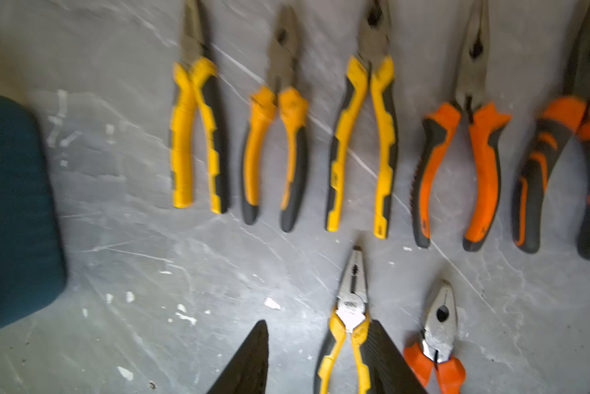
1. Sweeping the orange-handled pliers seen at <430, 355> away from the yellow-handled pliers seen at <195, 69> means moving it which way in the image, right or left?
Right.
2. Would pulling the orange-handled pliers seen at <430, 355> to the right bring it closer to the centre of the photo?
No.
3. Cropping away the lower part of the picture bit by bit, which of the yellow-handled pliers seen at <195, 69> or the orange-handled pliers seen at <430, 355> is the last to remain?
The yellow-handled pliers.
